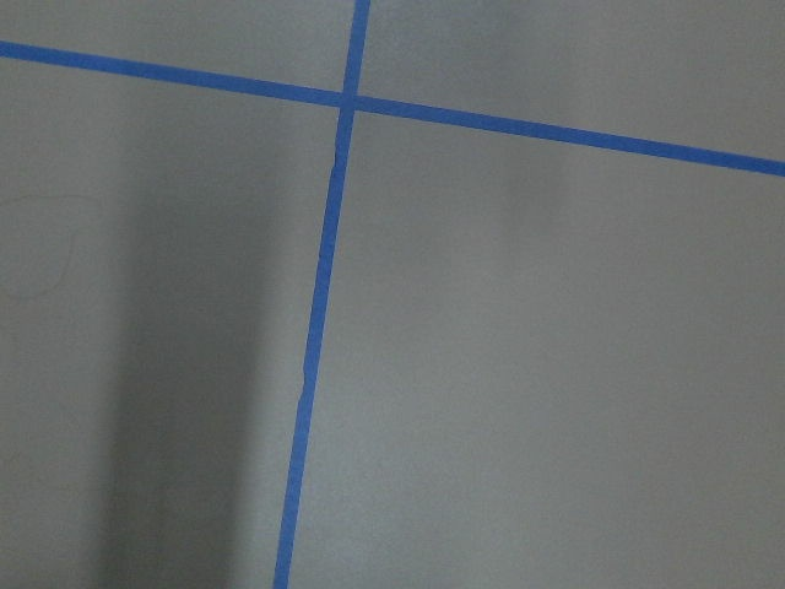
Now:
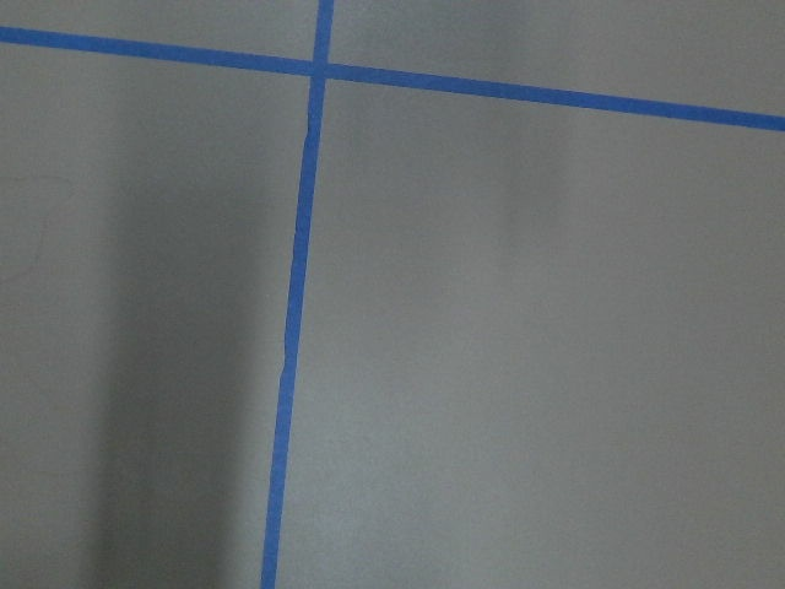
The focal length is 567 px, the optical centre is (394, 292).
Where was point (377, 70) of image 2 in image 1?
[404, 104]
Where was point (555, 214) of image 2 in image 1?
[569, 249]
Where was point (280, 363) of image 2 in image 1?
[299, 384]
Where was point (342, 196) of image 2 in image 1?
[366, 225]
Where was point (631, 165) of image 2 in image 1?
[644, 205]
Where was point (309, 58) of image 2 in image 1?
[339, 89]
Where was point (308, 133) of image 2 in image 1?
[335, 162]
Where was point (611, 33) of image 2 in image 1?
[631, 77]
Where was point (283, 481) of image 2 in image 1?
[298, 496]
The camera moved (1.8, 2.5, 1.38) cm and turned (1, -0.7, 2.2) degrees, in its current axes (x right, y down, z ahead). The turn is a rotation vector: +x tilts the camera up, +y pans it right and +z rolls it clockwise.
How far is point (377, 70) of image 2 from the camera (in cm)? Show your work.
Match in image 1: (404, 104)
Lens distortion: small
With the camera's turn undone = (404, 104) rotated by (-1, 0.7, -2.2) degrees = (404, 115)
Parallax in y = 115 - 70 = 45 px
Pixels from centre = 115 - 292 = -177 px
Depth = (focal length * move down - pixels from centre * move ahead) / parallax = (567 * 2.5 - (-177) * 1.38) / 45 = (1417.5 - (-244.26)) / 45 = 1661.76 / 45 = 36.9 cm
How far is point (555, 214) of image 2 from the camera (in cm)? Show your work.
Match in image 1: (569, 249)
Lens distortion: small
With the camera's turn undone = (569, 249) rotated by (-1, 0.7, -2.2) degrees = (575, 252)
Parallax in y = 252 - 214 = 38 px
Pixels from centre = 252 - 292 = -40 px
Depth = (focal length * move down - pixels from centre * move ahead) / parallax = (567 * 2.5 - (-40) * 1.38) / 38 = (1417.5 - (-55.2)) / 38 = 1472.7 / 38 = 38.8 cm
